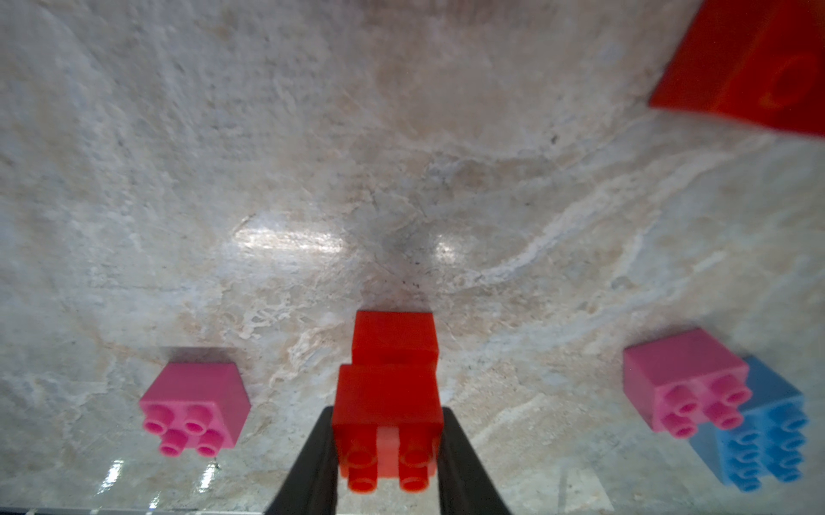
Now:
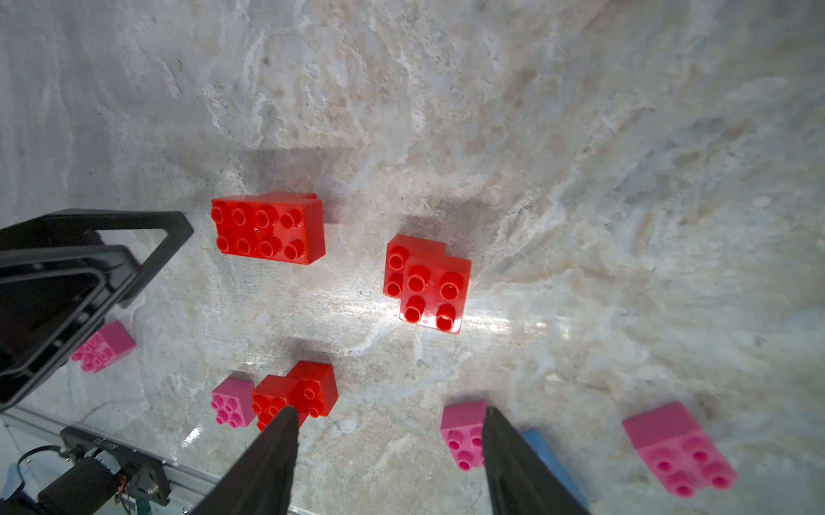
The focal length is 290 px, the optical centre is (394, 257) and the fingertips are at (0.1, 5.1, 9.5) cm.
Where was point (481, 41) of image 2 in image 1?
out of view
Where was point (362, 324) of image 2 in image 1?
[528, 217]
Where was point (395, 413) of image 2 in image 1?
[531, 369]
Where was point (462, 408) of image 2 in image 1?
[664, 345]
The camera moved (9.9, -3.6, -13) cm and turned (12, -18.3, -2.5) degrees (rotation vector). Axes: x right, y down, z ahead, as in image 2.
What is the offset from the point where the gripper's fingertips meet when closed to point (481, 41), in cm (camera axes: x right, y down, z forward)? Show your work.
In image 1: out of view, so can't triangulate
Depth ≈ 14.1 cm
Right of the camera ≈ 4.2 cm
Down from the camera ≈ -9.9 cm
Offset = (right, down, depth) - fingertips = (4.2, -9.9, 14.1) - (0.1, 5.1, 9.5) = (4.1, -15.0, 4.6) cm
Between the fingers? no
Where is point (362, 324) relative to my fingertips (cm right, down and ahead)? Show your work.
In image 1: (528, 217)
Lens distortion: small
Without the rotation = (528, 217) rotated by (-12, 18.3, 2.5) degrees = (665, 286)
Parallax in x = 665 - 362 = 303 px
Pixels from centre = 665 - 394 = 271 px
Depth = (focal length * move right - pixels from centre * move ahead) / parallax = (290 * 9.9 - 271 * (-13)) / 303 = (2871 - (-3523)) / 303 = 6394 / 303 = 21.1 cm
Right of the camera ≈ -2.4 cm
Down from the camera ≈ 4.5 cm
Offset = (right, down, depth) - fingertips = (-2.4, 4.5, 21.1) - (0.1, 5.1, 9.5) = (-2.5, -0.6, 11.6) cm
Between the fingers? no
